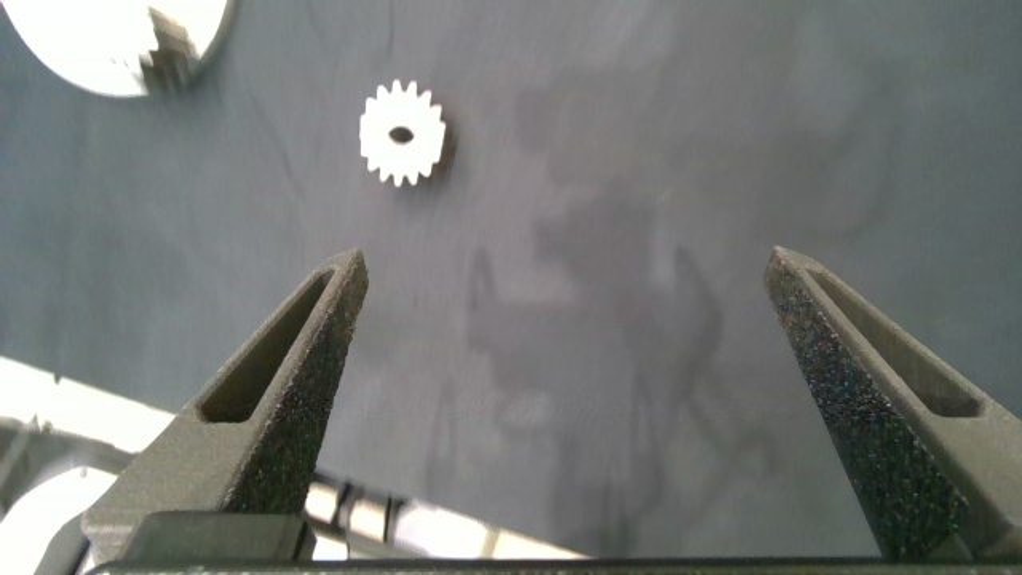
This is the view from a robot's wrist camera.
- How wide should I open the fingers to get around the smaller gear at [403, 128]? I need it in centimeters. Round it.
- It's about 4 centimeters across.
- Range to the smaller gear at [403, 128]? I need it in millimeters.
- Close to 257 millimeters.
